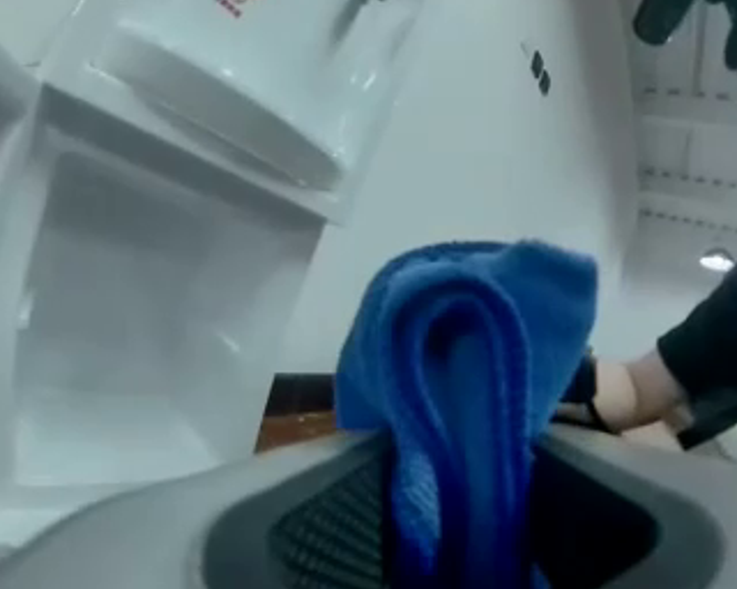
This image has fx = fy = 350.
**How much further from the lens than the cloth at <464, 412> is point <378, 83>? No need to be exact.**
28 cm

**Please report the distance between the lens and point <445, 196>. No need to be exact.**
98 cm

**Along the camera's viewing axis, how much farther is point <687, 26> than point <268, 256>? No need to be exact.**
102 cm

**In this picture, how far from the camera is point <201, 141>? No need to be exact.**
25 cm

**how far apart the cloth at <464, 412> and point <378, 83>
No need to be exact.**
39 cm

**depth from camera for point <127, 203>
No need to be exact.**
27 cm

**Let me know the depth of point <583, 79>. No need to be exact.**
150 cm

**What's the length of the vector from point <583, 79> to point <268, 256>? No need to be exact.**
208 cm

